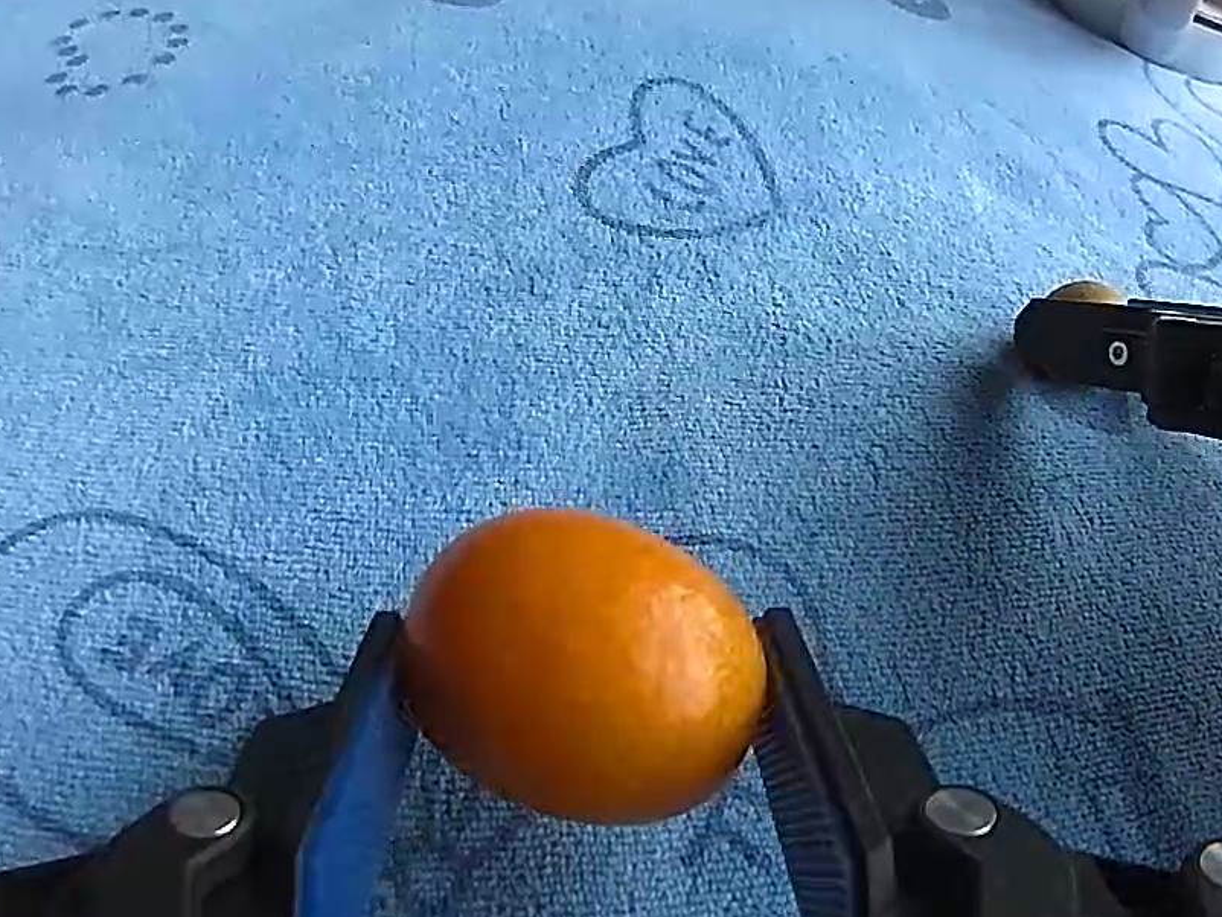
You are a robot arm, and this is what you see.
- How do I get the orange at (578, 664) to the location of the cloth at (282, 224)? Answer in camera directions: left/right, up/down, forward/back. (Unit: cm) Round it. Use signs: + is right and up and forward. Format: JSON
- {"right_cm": -7, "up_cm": 7, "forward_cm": 12}
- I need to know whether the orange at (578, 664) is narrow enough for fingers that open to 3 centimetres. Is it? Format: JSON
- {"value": false}
